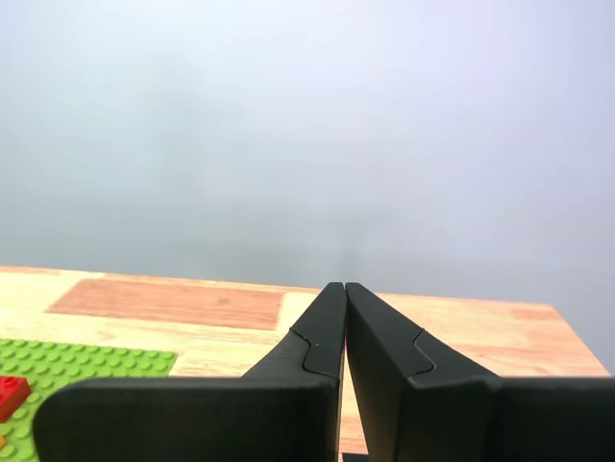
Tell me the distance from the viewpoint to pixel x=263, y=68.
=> Around 35.3in.
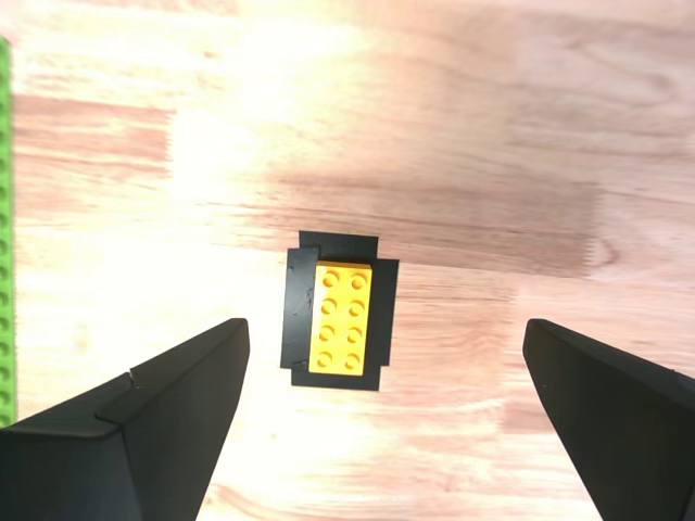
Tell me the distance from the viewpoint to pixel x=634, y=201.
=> Around 10.7in.
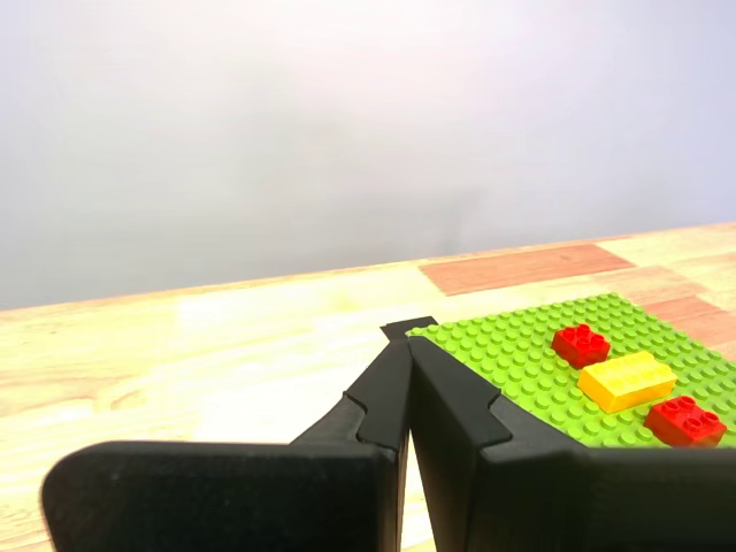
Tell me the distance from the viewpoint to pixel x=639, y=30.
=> Around 44.6in.
